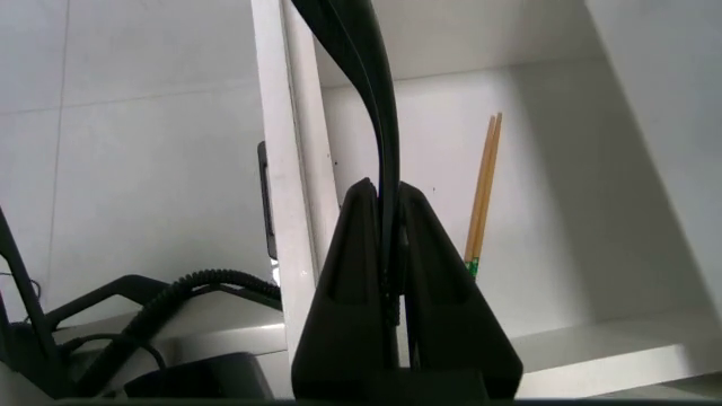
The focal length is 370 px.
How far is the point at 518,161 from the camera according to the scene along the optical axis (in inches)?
14.12

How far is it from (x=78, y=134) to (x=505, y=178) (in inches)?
34.00

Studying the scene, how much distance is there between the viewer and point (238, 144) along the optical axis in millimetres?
758

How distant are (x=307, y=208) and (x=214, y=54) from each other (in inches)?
29.89

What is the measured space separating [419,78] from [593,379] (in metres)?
0.299

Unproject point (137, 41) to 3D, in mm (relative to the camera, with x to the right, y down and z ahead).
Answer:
(-501, -374, 829)

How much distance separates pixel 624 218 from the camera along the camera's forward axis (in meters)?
0.343

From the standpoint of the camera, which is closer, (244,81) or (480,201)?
(480,201)

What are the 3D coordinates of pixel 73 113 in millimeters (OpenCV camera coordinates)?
(-616, -201, 793)

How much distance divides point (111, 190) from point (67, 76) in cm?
30.3

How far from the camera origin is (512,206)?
1.142 ft

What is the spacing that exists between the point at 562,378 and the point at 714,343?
0.278ft

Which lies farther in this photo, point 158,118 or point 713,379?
point 158,118

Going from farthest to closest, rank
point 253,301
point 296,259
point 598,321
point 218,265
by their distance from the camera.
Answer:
point 218,265 → point 253,301 → point 598,321 → point 296,259

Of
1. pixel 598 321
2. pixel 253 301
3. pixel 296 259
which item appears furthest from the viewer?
pixel 253 301

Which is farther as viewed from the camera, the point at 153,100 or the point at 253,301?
the point at 153,100

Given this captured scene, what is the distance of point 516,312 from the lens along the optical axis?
1.068 ft

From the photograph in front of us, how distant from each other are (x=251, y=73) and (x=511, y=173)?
2.078 ft

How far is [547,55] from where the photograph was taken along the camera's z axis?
1.241 feet

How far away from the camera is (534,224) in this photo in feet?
1.127

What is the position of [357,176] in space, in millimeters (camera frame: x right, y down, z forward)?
(-1, -30, 379)

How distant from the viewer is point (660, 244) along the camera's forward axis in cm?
33.7

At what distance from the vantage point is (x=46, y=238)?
73.2cm
